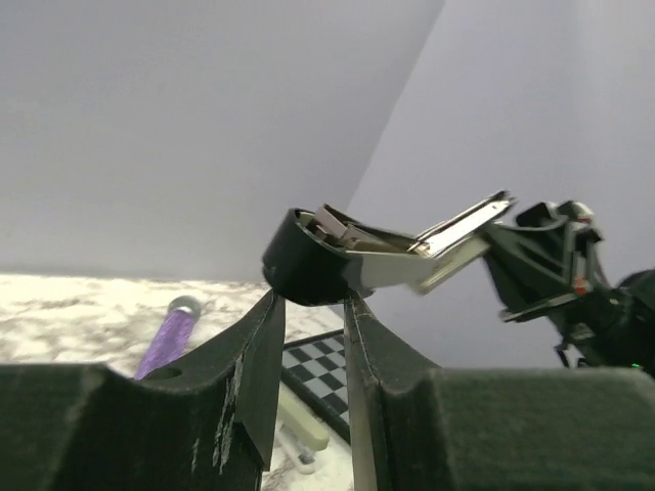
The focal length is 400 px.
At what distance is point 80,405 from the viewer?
0.037m

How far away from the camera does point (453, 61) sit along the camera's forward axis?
88.9cm

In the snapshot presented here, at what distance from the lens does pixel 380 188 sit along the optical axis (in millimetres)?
989

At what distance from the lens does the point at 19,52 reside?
18.40 inches

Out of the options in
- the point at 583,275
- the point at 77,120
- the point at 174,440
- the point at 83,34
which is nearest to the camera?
the point at 174,440

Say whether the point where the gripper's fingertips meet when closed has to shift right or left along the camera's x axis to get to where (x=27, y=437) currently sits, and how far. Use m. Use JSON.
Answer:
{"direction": "left", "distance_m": 0.018}

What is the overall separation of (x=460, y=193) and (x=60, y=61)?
0.725m

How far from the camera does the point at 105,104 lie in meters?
0.552

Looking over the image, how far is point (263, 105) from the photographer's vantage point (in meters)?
0.725

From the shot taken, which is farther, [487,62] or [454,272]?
[487,62]

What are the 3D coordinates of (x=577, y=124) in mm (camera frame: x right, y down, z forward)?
(455, -232, 729)

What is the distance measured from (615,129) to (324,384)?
66.0cm

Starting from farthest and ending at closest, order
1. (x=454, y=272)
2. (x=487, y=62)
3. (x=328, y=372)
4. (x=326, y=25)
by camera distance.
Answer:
(x=487, y=62) > (x=326, y=25) > (x=328, y=372) > (x=454, y=272)

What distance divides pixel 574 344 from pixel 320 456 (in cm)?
32.6

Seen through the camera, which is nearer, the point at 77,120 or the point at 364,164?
the point at 77,120

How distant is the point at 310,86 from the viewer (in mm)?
775

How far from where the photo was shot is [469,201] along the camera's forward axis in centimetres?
84.8

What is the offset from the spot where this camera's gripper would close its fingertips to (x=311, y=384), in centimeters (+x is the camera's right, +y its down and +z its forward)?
(-2.2, 18.4, 45.7)

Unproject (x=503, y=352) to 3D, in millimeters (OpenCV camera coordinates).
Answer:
(334, 197, 771)

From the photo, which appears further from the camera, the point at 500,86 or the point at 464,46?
the point at 464,46

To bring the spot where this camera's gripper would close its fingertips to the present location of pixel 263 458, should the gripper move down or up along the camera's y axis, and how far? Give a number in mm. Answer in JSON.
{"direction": "down", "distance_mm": 38}

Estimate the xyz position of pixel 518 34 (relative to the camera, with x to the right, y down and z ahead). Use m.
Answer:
(0.382, -0.438, 0.804)

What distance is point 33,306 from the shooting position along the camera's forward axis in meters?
0.524

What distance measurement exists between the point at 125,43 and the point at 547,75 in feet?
2.414

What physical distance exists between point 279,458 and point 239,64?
1.934 ft

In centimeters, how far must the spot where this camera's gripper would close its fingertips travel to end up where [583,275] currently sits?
27.6

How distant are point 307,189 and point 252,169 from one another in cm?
16.7
